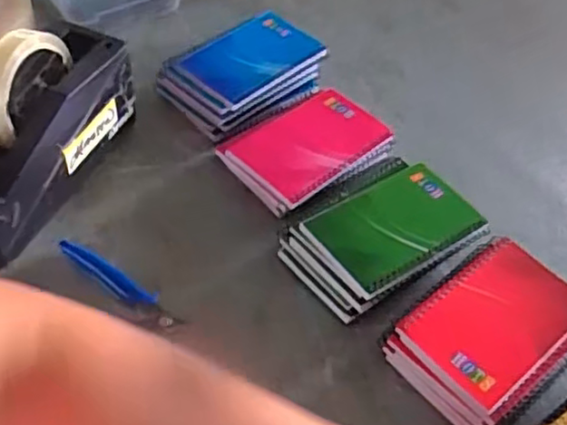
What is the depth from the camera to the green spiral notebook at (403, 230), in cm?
52.4
